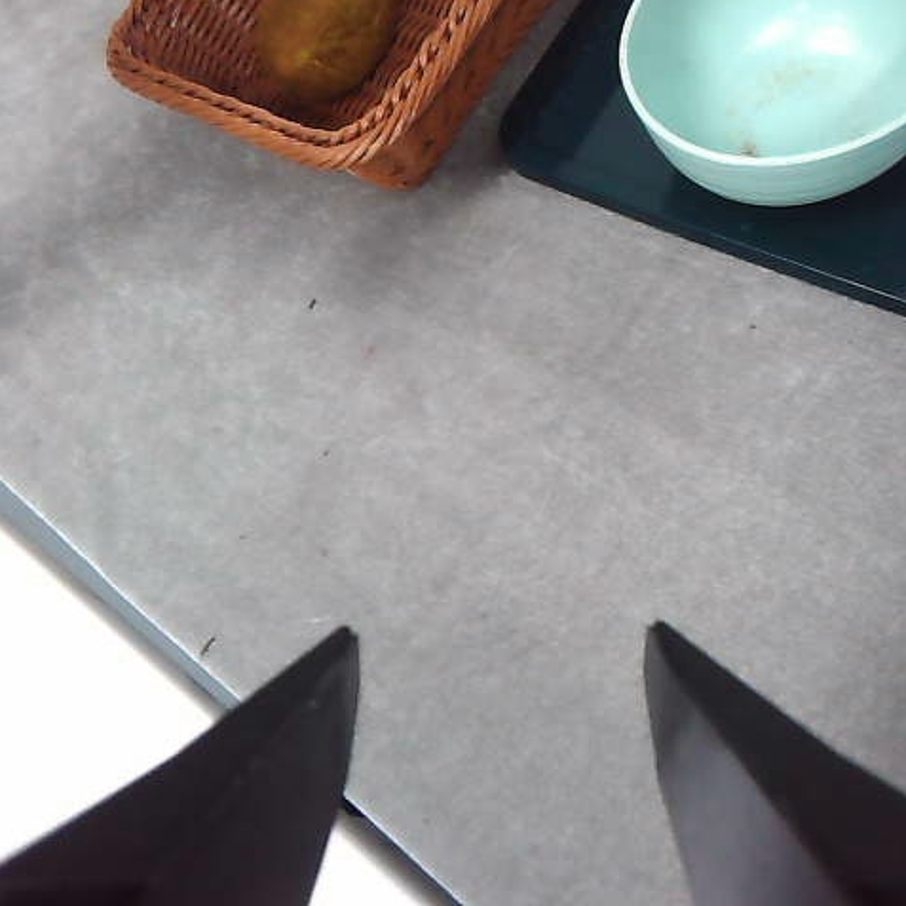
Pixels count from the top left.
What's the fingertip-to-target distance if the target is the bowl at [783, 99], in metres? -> Roughly 0.307 metres.
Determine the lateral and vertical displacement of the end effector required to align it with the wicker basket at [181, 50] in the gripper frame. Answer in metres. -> Shift 0.160 metres to the left and 0.102 metres up.
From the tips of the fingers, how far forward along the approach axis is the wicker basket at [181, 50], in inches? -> The wicker basket at [181, 50] is 14.8 inches ahead.
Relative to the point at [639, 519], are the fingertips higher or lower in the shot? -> The fingertips are lower in the shot.
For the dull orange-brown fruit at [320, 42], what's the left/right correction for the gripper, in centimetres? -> 8.0 centimetres to the left.
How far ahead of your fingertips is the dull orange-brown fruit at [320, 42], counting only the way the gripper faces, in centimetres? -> Roughly 32.3 centimetres.
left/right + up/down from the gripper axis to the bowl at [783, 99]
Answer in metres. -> The in-plane displacement from the gripper axis to the bowl at [783, 99] amounts to 0.116 metres to the right and 0.077 metres up.
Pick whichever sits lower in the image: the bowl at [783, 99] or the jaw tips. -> The jaw tips are lower in the image.
